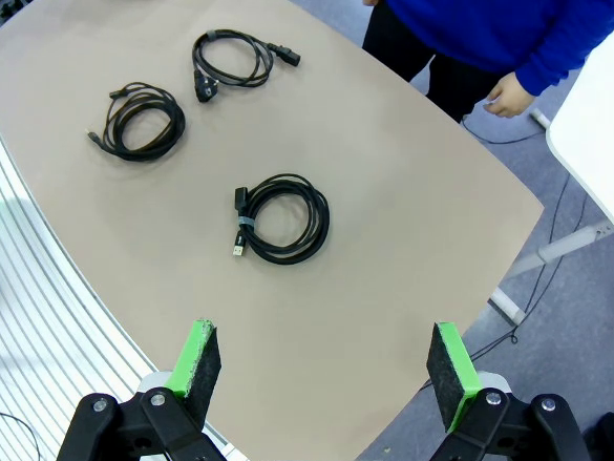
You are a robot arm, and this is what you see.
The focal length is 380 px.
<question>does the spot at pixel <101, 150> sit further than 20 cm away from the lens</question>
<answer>yes</answer>
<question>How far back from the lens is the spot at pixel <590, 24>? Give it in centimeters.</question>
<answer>42.4 cm</answer>
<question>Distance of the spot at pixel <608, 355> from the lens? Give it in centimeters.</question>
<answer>137.5 cm</answer>
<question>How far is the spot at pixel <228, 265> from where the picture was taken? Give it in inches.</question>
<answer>20.0 in</answer>
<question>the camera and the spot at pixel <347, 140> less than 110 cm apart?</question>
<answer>yes</answer>
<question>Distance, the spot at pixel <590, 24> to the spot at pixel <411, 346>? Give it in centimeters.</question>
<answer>58.9 cm</answer>
